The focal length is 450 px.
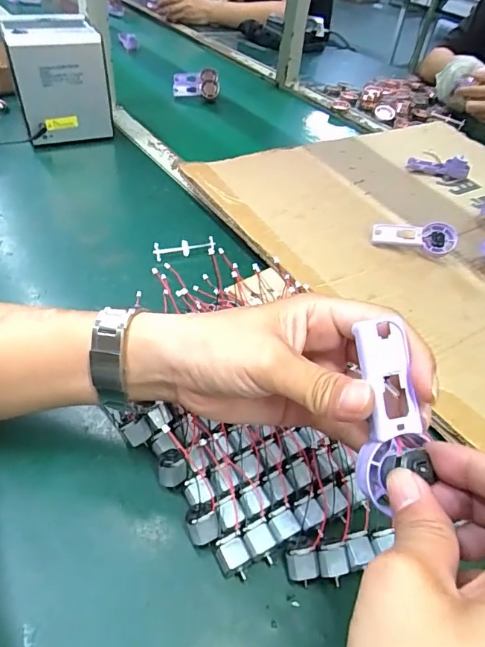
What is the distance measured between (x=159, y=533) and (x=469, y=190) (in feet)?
2.130

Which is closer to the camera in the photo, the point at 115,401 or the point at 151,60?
the point at 115,401

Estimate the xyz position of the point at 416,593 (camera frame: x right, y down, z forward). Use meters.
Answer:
(0.053, 0.082, 0.138)

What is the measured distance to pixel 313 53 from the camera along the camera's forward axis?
144.8cm

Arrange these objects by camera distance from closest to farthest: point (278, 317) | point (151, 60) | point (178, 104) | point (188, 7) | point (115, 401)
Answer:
point (278, 317)
point (115, 401)
point (178, 104)
point (151, 60)
point (188, 7)

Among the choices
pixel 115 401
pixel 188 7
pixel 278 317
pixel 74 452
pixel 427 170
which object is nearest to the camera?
pixel 278 317

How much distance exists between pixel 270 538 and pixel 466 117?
38.04 inches

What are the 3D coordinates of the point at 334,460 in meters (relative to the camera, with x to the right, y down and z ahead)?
(0.069, 0.103, 0.340)

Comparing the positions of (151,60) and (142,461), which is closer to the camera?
(142,461)

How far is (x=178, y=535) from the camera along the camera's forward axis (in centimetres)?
31.3

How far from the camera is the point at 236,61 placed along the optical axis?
118.9cm

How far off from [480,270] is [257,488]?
0.396 m

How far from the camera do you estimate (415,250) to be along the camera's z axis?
0.540m

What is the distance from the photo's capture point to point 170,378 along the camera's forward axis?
25.9cm

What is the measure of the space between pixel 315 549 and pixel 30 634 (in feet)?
0.579

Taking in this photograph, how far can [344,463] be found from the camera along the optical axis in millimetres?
337

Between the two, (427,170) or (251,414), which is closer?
(251,414)

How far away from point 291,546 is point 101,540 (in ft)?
0.421

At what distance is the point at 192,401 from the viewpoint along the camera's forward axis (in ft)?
0.860

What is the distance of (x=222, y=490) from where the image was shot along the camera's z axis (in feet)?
1.046

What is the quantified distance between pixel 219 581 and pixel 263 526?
45mm

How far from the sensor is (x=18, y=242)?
69.7cm

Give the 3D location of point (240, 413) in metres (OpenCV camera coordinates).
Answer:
(-0.001, 0.053, 0.267)
